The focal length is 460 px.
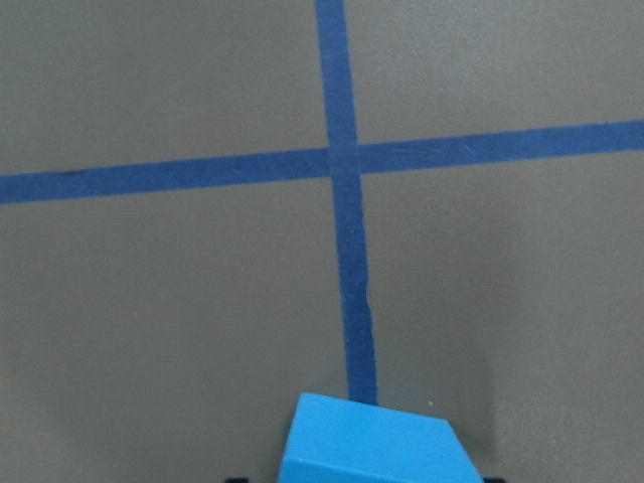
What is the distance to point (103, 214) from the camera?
0.163m

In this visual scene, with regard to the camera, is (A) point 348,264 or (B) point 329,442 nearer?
(B) point 329,442

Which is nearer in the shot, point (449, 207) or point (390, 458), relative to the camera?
point (390, 458)

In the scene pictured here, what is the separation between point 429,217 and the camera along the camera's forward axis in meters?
0.158

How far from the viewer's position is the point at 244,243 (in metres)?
0.161

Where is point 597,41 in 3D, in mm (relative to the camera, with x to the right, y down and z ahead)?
(93, -67, 157)

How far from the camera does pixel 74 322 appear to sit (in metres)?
0.163

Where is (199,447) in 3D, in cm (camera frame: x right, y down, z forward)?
(-4.2, 7.2, 16.1)

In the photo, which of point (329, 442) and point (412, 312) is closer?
point (329, 442)

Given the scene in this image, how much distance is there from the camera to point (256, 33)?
161 millimetres

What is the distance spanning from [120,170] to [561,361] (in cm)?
16.5

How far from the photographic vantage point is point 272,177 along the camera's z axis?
160 millimetres

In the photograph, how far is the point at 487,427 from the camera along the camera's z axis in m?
0.157

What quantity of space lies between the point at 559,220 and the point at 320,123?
88 millimetres

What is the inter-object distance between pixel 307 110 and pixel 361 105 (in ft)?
0.062

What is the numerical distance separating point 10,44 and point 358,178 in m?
0.133

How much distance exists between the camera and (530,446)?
15.7 centimetres

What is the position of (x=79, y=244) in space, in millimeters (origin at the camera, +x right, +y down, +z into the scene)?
(-85, 1, 163)

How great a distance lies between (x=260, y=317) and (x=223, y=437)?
43 mm

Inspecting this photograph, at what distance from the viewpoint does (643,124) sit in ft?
0.511
